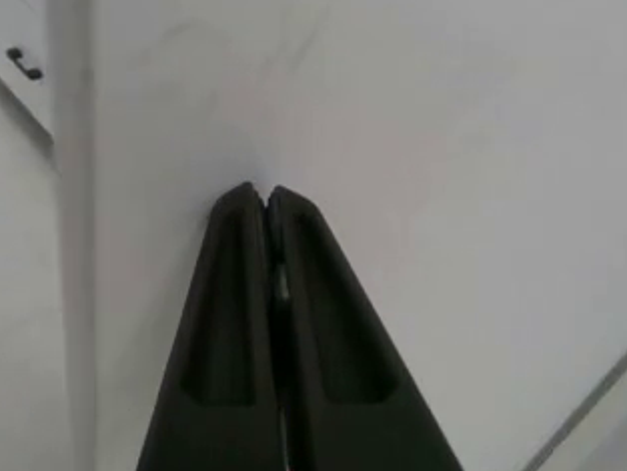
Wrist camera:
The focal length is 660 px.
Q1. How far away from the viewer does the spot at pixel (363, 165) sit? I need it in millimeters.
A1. 149 mm

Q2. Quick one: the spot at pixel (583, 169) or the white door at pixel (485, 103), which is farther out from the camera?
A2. The spot at pixel (583, 169)

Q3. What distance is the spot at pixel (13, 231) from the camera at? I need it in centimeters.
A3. 102.0 cm

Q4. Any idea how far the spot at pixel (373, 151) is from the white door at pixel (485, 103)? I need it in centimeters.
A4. 3.1 cm

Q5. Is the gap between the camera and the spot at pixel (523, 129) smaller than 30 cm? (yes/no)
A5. Yes

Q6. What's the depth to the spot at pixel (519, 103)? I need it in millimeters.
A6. 166 mm

